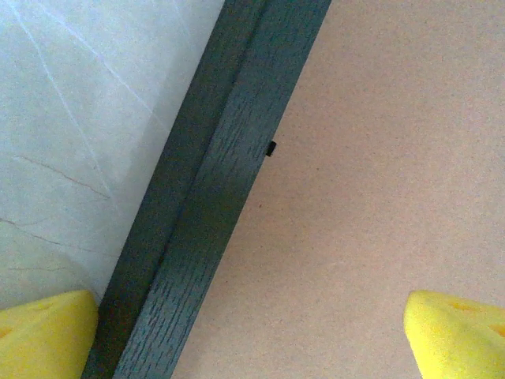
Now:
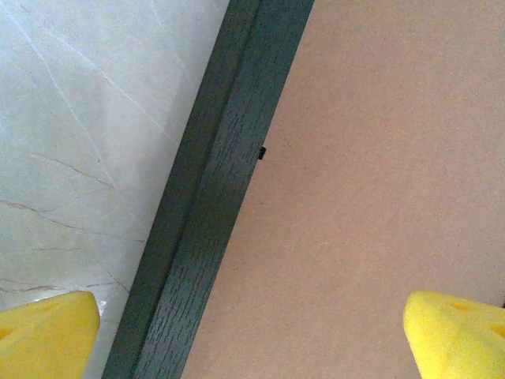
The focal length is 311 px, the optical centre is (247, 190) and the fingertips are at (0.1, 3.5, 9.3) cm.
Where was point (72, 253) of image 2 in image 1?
[57, 273]
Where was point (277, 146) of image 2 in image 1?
[288, 141]
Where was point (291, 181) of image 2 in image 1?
[301, 184]
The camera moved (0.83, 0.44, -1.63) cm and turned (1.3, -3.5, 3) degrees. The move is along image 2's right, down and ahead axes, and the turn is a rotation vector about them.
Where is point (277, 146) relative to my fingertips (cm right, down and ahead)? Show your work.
In image 1: (288, 141)
Lens distortion: small
With the camera's turn undone = (288, 141) rotated by (-1.3, 3.5, -3) degrees = (305, 145)
Disparity in x = 305 − 277 = 28 px
Pixels from centre = 305 − 247 = 58 px
Depth = (focal length × move right − pixels from centre × move ahead) / disparity = (311 × 0.83 − 58 × (-1.63)) / 28 = (258.13 − (-94.54)) / 28 = 352.67 / 28 = 12.6 cm
Right of the camera = (x − centre x) × depth / focal length = (277 − 247) × 12.6 / 311 = 1.2 cm
Down from the camera = (y − centre y) × depth / focal length = (146 − 190) × 12.6 / 311 = -1.8 cm
Offset = (right, down, depth) − fingertips = (1.2, -1.8, 12.6) − (0.1, 3.5, 9.3) = (1.1, -5.3, 3.3) cm
Between the fingers? no
